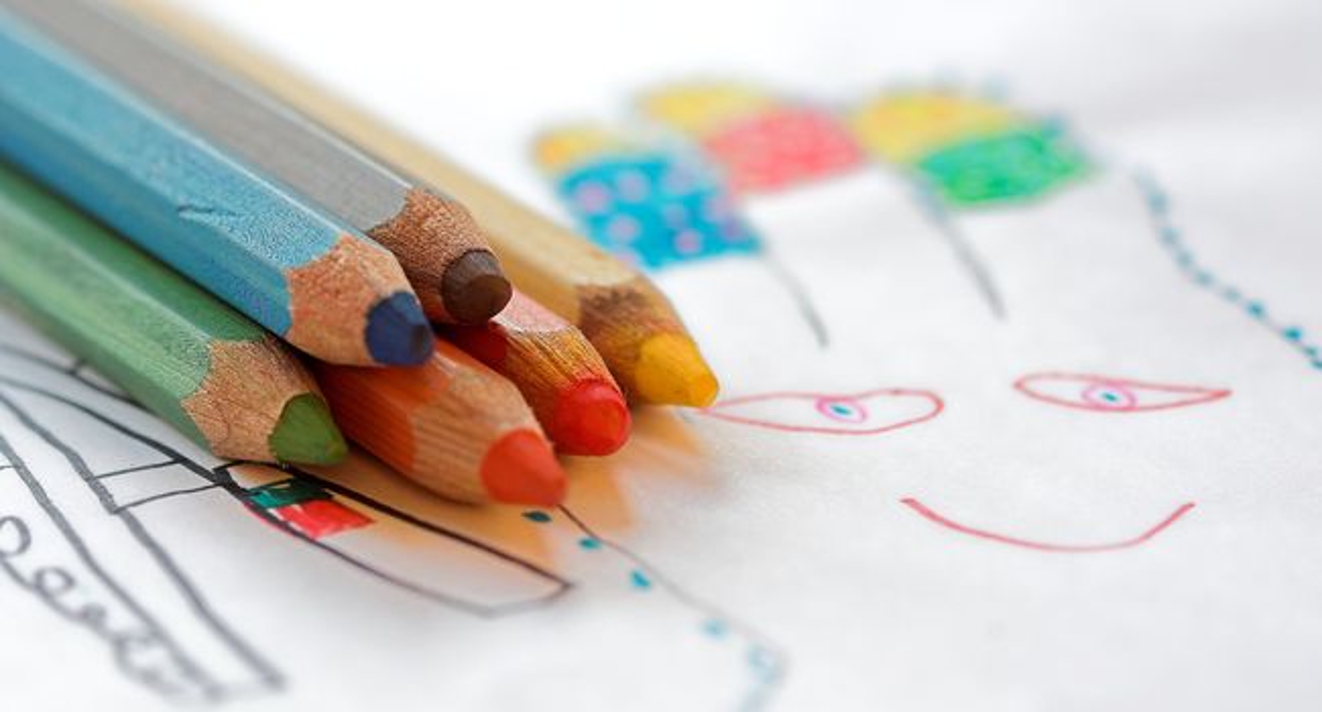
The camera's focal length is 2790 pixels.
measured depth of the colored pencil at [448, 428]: 8 inches
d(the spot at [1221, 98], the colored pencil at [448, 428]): 4 inches
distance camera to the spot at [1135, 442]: 9 inches
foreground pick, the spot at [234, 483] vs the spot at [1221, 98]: the spot at [234, 483]
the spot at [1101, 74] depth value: 11 inches
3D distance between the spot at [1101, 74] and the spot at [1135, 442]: 3 inches
